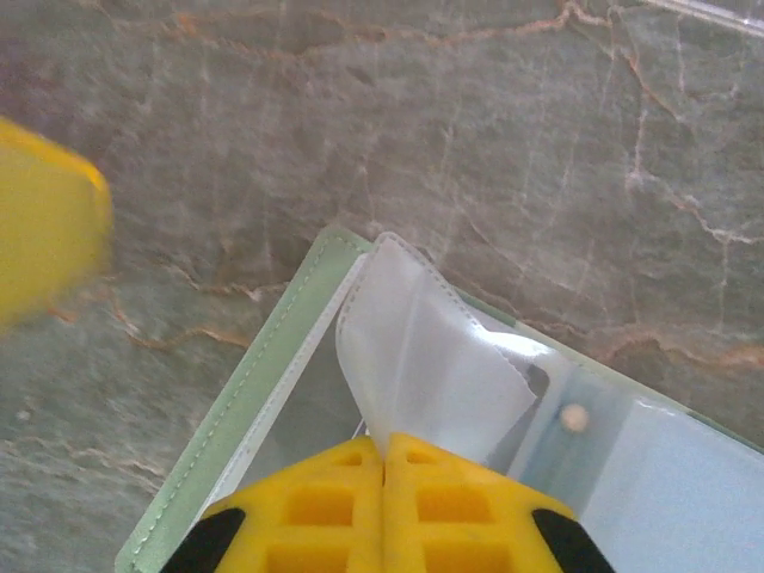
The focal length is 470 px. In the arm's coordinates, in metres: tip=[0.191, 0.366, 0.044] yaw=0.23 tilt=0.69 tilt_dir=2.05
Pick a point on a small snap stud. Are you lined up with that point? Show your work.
Small snap stud: at (575, 416)
Going straight down, the gripper lands at: (409, 441)
Gap right in the picture ≈ 0.041 m
Gap up in the picture ≈ 0.007 m
Picture right, in the arm's axes = (cos(yaw), sin(yaw)) = (cos(0.23), sin(0.23)) = (0.974, 0.228)
Picture up, in the arm's axes = (-sin(yaw), cos(yaw)) = (-0.228, 0.974)
Move = gap right × picture right + gap up × picture up = 0.041 × (0.974, 0.228) + 0.007 × (-0.228, 0.974) = (0.038, 0.016) m
Goal = tip + move = (0.191, 0.366) + (0.038, 0.016) = (0.229, 0.382) m
Length of the move = √(0.038² + 0.016²) = 0.041 m
Lined up (within 0.02 m)? 0.041 ≥ 0.02, so no
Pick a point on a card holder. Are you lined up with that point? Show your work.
Card holder: at (233, 412)
Going straight down, the gripper lands at: (409, 441)
Gap right in the picture ≈ -0.049 m
Gap up in the picture ≈ 0.006 m
Picture right, in the arm's axes = (cos(yaw), sin(yaw)) = (cos(0.23), sin(0.23)) = (0.974, 0.228)
Picture up, in the arm's axes = (-sin(yaw), cos(yaw)) = (-0.228, 0.974)
Move = gap right × picture right + gap up × picture up = -0.049 × (0.974, 0.228) + 0.006 × (-0.228, 0.974) = (-0.049, -0.005) m
Goal = tip + move = (0.191, 0.366) + (-0.049, -0.005) = (0.142, 0.361) m
Length of the move = √((-0.049)² + (-0.005)²) = 0.049 m
Lined up (within 0.02 m)? 0.049 ≥ 0.02, so no
